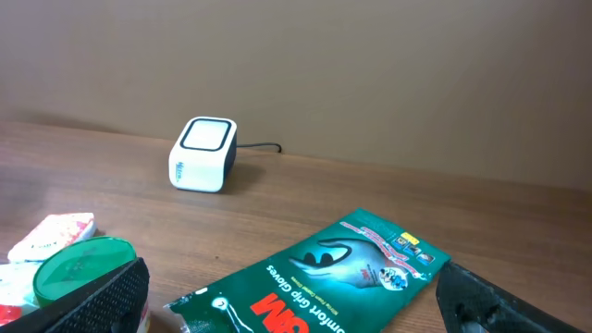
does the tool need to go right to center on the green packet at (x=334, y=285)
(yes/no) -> yes
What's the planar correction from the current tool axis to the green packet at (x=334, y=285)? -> right by 4.1cm and down by 16.9cm
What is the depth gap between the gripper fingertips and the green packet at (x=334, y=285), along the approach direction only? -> 15.7cm
